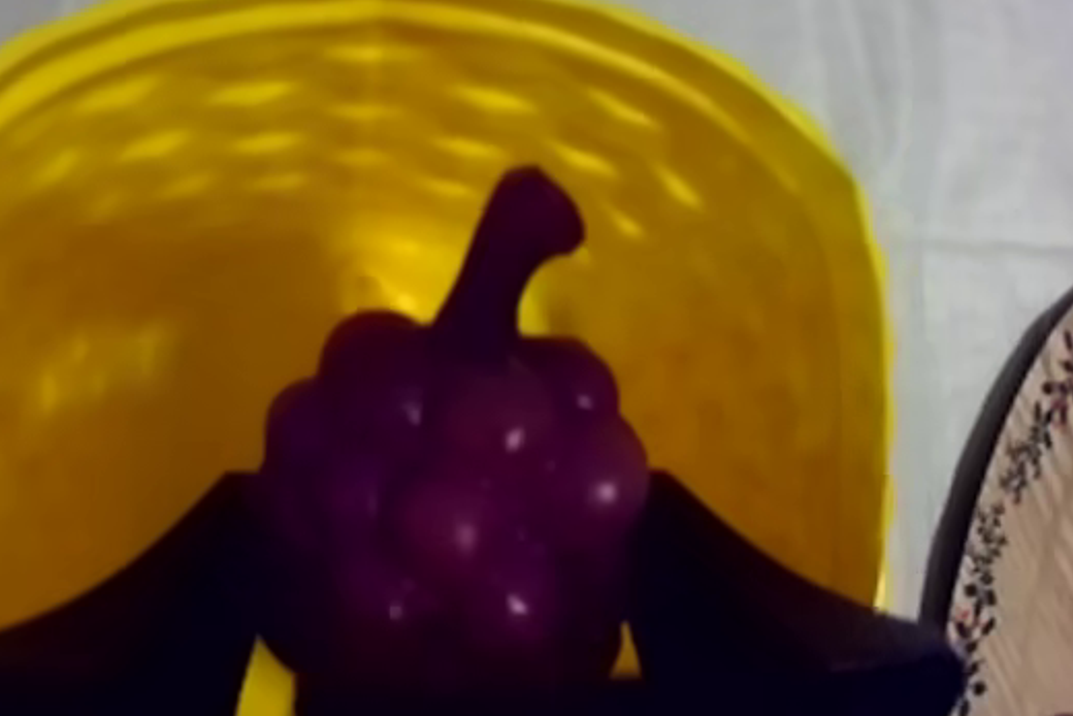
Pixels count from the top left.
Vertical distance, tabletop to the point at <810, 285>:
95 mm
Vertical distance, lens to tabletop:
232 mm
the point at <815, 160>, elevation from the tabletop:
107 mm
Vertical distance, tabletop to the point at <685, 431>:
46 mm
